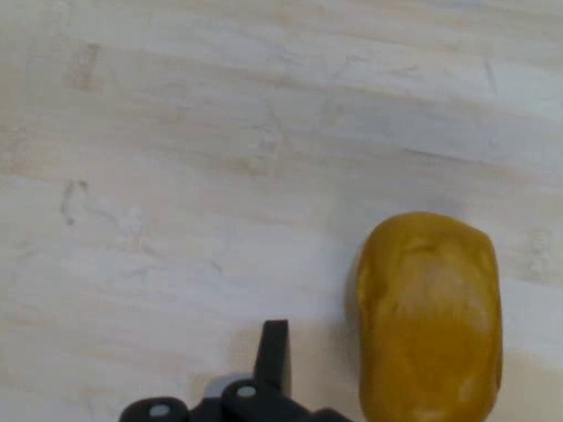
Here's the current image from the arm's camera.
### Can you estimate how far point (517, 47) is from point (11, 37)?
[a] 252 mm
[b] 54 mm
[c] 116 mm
[a]

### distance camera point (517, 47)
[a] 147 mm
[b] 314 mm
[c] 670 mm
[b]

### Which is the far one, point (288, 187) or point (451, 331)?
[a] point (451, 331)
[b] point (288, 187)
[b]

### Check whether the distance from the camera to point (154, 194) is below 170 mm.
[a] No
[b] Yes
[a]

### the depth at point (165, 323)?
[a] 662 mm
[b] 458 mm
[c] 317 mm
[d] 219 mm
[c]

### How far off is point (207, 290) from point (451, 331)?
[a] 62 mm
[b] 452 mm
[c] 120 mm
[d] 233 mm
[c]

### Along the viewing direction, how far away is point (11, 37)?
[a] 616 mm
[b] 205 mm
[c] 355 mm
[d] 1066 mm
[c]

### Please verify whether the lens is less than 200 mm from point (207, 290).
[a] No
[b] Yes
[a]

